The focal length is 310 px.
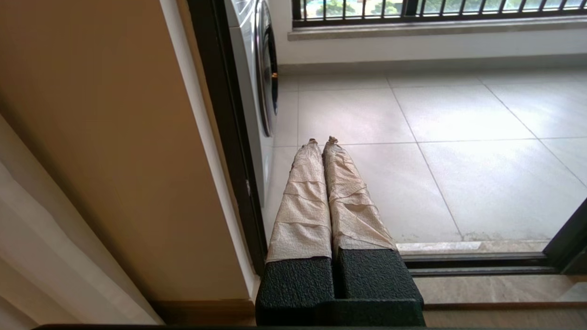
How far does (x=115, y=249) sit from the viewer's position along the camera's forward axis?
93.4 centimetres

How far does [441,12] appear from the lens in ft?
7.554

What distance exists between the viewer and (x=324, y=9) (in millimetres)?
2397

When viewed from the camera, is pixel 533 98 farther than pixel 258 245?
Yes

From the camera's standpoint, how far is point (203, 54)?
1.897 feet

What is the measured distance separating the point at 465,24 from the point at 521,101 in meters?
0.720

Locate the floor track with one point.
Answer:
(473, 264)

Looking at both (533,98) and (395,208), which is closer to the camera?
(395,208)

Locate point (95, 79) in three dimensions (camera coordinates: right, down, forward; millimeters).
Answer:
(-347, -151, 537)

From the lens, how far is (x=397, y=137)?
5.831ft

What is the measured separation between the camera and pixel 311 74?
8.161ft

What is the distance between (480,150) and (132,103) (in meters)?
1.683

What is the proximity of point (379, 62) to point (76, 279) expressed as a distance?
2.370 m

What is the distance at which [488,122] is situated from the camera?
1808 mm

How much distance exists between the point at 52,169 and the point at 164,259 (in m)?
0.390

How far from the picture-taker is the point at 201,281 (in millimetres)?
989

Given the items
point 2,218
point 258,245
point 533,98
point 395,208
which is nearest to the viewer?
point 2,218

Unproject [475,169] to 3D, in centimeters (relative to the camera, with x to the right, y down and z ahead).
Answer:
(91.5, 2.3, 152.2)
